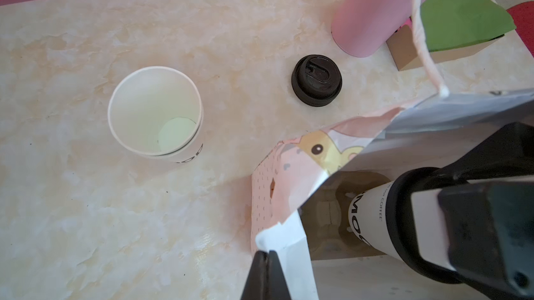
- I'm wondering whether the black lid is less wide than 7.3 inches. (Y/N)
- Y.
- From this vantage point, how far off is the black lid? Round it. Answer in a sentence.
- The photo places the black lid at a depth of 14 inches.
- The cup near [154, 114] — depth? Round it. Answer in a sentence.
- The cup near [154, 114] is at a depth of 11 inches.
